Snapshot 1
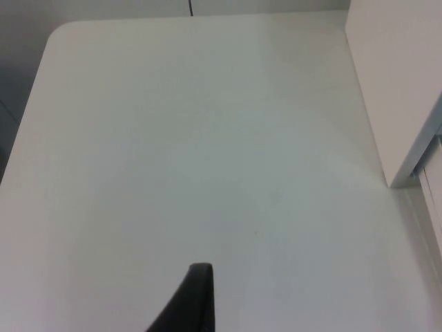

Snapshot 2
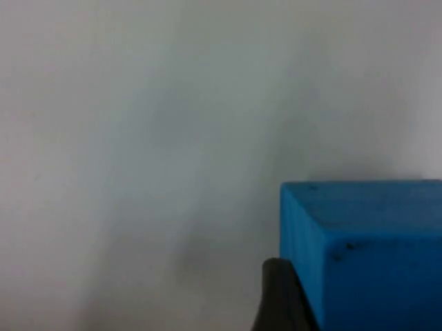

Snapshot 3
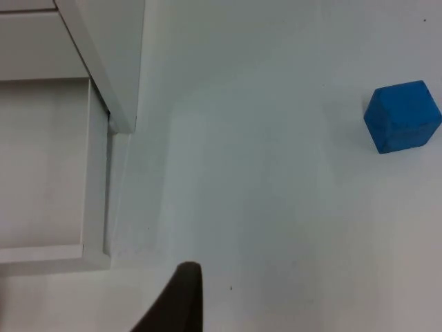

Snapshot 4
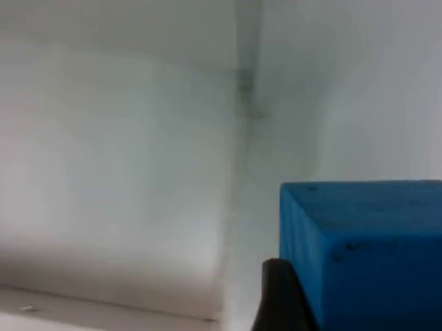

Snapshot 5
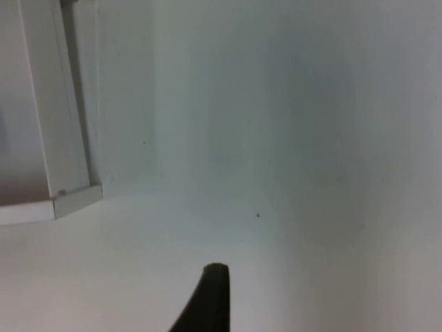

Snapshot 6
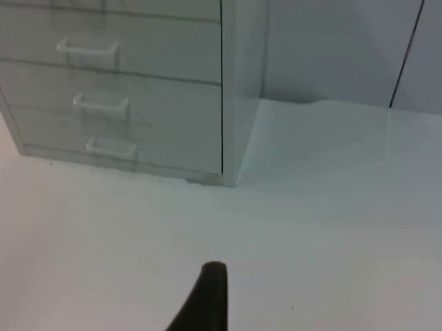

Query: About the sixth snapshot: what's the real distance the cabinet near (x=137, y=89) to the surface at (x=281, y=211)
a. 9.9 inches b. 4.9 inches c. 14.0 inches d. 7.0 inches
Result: a
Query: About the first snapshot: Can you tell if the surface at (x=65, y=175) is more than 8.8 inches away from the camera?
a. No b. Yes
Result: b
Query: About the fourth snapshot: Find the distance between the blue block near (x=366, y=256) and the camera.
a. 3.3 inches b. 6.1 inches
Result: a
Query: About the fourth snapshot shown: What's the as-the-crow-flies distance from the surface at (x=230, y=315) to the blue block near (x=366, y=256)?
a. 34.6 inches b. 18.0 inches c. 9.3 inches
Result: c
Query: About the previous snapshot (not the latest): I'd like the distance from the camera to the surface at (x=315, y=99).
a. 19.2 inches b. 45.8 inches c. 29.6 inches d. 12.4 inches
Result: d
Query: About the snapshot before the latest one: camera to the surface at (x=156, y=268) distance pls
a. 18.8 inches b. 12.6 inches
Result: b
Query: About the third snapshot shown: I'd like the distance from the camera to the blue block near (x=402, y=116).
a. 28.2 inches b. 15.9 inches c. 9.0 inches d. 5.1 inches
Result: b
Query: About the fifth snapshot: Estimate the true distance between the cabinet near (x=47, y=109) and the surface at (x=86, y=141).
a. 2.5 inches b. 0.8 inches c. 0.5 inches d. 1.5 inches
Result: a
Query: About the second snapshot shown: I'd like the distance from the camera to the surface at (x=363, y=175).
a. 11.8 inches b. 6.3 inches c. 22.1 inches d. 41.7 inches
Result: b
